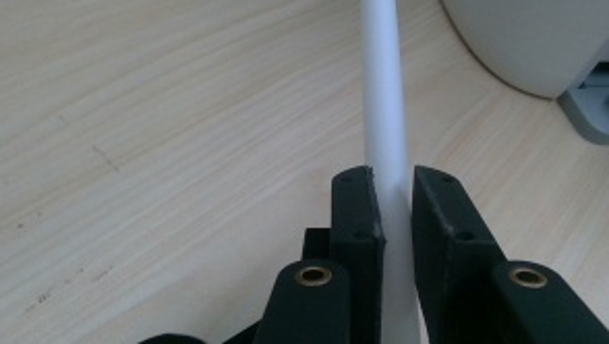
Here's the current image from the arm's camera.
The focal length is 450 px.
Of the spot at (x=112, y=86) and the spot at (x=386, y=13), which sits deeper in the scene? -> the spot at (x=112, y=86)
Guess how far the spot at (x=506, y=266) is from the lens. -> approx. 2.8 inches
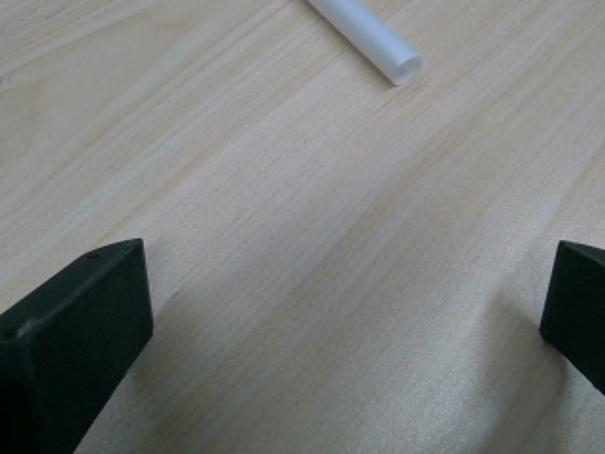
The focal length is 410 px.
Of the spot at (x=150, y=123) and the spot at (x=549, y=347), which sits deeper in the scene? -> the spot at (x=150, y=123)
Guess how far the spot at (x=392, y=184) is from the lens. -> approx. 4.6 inches
